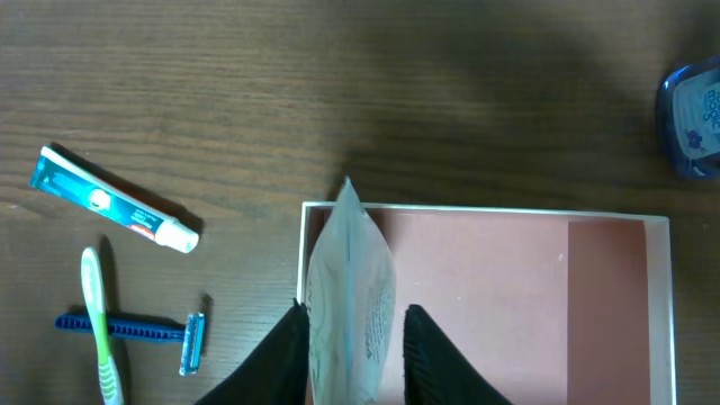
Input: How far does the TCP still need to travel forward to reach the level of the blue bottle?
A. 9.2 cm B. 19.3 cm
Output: B
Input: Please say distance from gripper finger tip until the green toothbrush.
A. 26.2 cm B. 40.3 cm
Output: A
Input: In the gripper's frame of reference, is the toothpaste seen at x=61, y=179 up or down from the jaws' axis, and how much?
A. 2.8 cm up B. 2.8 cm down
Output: B
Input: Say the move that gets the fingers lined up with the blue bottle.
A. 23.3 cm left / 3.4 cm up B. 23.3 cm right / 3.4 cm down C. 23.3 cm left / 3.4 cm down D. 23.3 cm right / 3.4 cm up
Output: D
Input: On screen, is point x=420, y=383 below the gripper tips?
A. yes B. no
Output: A
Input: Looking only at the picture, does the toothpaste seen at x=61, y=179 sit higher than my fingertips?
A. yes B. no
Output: A
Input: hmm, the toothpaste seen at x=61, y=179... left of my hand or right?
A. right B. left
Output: B
